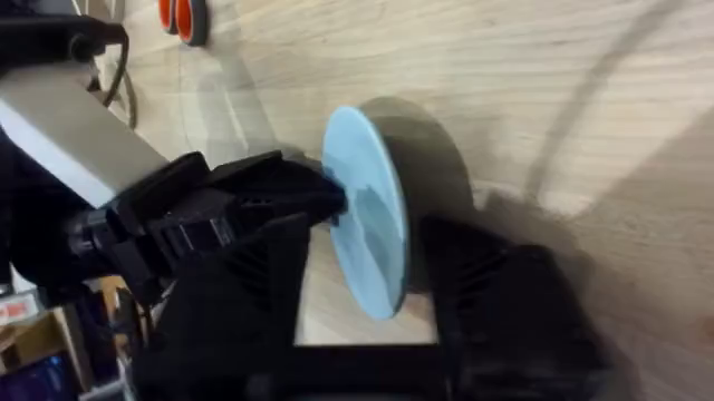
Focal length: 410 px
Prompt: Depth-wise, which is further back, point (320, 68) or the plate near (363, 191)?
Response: point (320, 68)

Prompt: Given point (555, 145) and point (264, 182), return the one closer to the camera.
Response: point (555, 145)

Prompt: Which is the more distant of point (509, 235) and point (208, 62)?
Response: point (208, 62)

